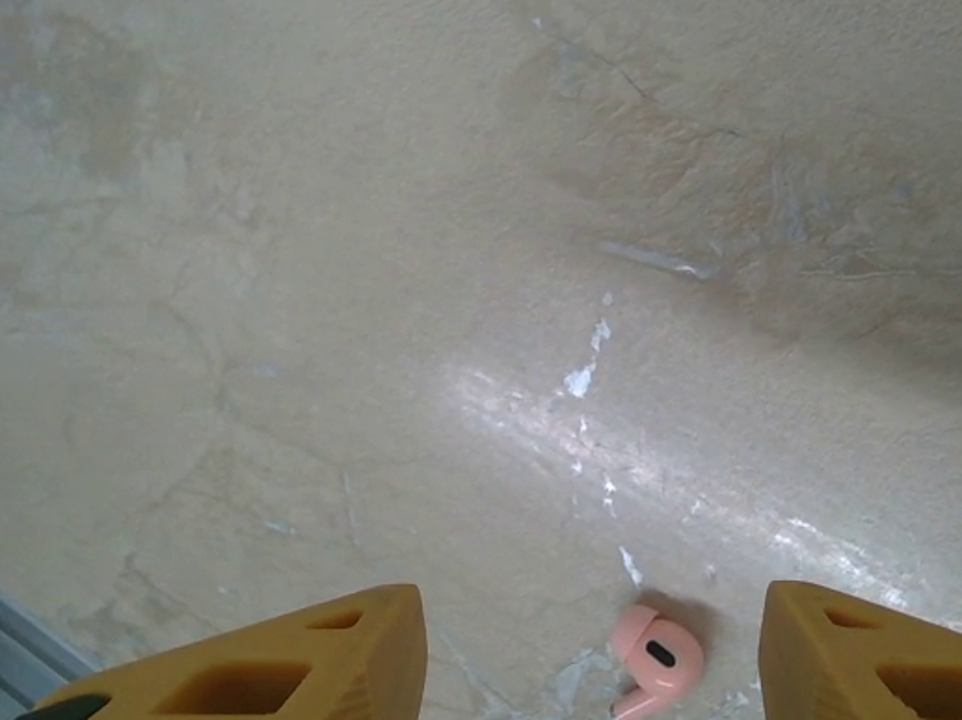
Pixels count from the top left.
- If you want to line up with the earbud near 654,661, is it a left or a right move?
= right
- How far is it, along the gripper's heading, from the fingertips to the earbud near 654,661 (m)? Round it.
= 0.04
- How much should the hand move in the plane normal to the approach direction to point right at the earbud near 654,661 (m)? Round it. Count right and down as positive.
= 0.01, 0.06
